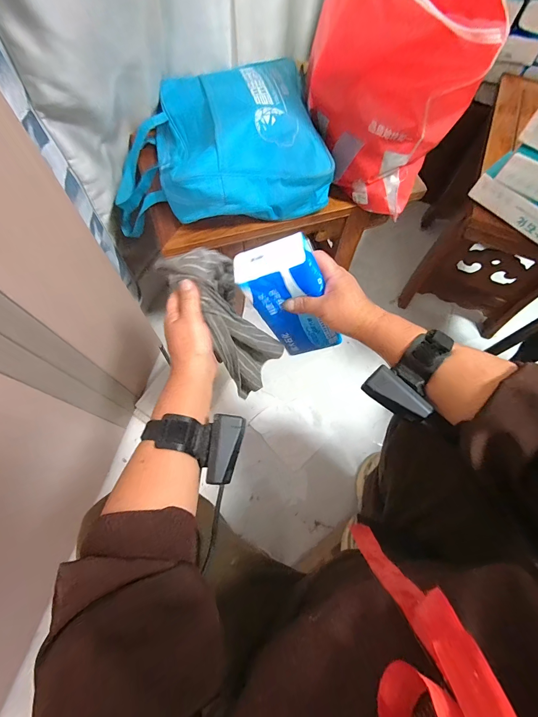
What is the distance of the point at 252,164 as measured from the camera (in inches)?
18.52

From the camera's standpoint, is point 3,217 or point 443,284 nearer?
point 3,217

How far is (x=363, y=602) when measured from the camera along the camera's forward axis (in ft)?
0.773

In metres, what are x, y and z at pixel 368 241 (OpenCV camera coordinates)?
(0.311, -0.366, 0.990)

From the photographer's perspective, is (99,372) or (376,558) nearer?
(376,558)

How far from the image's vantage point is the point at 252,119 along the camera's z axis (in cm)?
45.1

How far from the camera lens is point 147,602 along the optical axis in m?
0.223

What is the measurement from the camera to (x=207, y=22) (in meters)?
0.549

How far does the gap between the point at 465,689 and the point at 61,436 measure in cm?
69.2

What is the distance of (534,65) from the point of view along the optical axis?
2.383 feet

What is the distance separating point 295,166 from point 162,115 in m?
0.276

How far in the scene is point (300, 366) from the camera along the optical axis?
0.824 meters

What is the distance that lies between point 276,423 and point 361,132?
59.9 centimetres

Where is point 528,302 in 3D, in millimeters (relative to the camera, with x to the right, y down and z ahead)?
(655, -141, 800)

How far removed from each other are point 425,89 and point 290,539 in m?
0.802

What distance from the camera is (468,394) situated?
1.009 ft

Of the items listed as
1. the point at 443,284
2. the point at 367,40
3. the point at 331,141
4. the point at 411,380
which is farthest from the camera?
the point at 443,284

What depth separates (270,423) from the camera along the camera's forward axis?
78.5 centimetres

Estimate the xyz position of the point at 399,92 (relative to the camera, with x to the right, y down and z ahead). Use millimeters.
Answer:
(173, -353, 421)

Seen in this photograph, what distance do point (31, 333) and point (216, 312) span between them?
24.8 cm

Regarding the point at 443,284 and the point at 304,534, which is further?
the point at 443,284

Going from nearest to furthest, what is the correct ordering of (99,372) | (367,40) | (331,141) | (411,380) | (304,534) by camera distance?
(411,380) → (367,40) → (331,141) → (99,372) → (304,534)

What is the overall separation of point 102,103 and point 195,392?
492 mm
